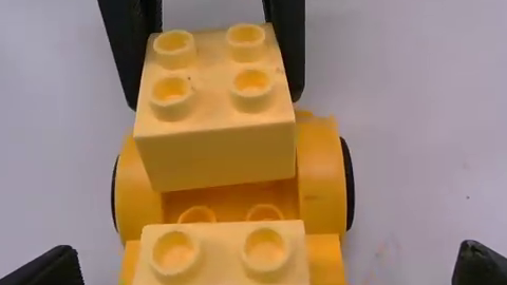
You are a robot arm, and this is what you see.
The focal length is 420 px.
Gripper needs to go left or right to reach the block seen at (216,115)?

The answer is left.

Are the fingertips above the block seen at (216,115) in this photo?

No.

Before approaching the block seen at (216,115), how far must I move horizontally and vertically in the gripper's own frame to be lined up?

It's 0.4 inches left and 1.4 inches up in the gripper's frame.

